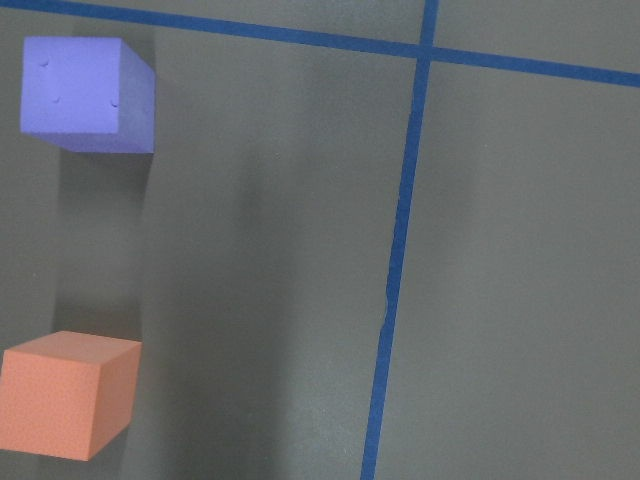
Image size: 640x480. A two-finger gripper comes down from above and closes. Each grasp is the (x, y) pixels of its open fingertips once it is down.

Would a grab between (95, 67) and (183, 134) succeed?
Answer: No

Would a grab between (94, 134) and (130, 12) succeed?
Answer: No

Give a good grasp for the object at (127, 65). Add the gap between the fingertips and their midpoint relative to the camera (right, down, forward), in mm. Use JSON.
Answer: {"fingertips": [[82, 35], [99, 164]], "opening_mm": 90, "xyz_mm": [-157, -95, 315]}

